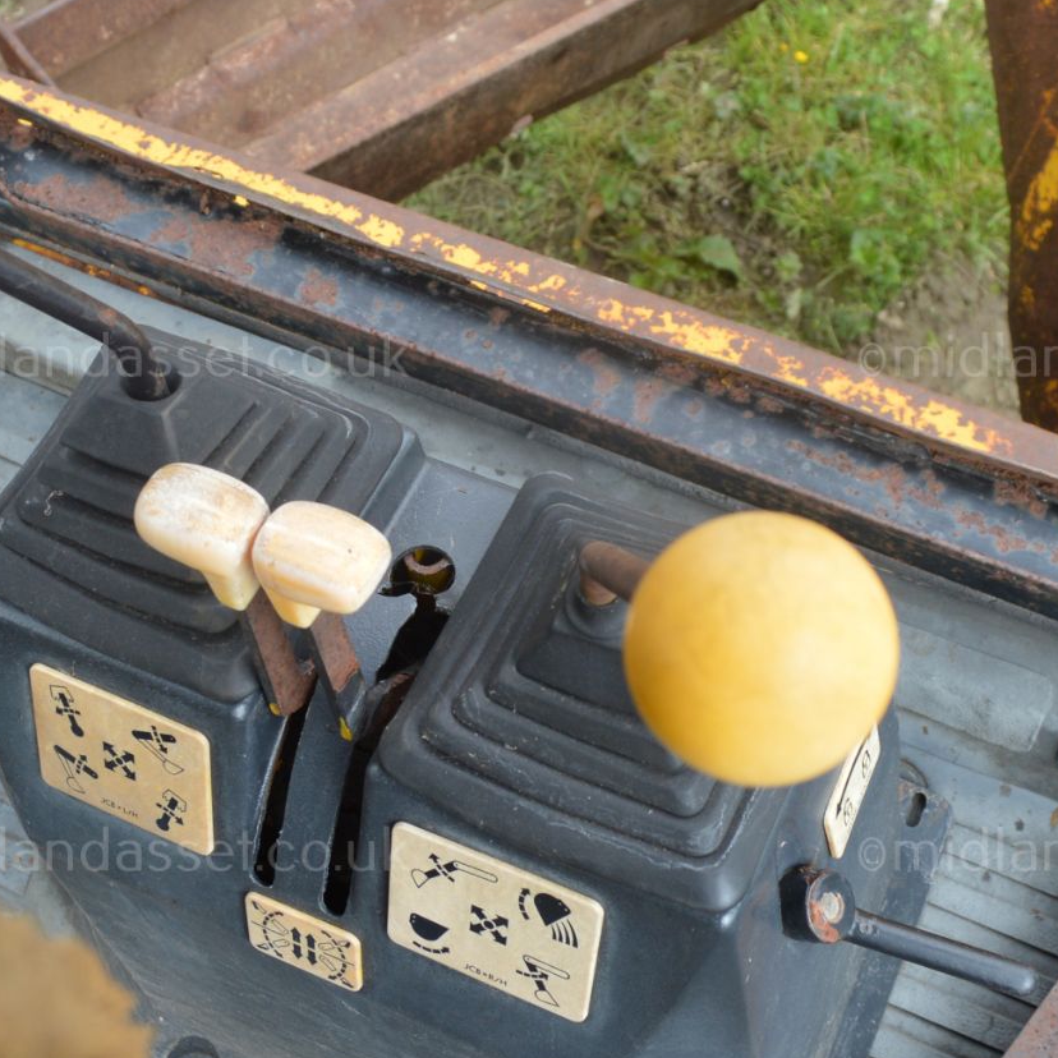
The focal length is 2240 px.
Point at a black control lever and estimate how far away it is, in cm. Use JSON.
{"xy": [906, 939], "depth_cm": 93.1}
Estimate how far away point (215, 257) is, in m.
1.199
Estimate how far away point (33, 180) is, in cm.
123.2
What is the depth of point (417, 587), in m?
0.955
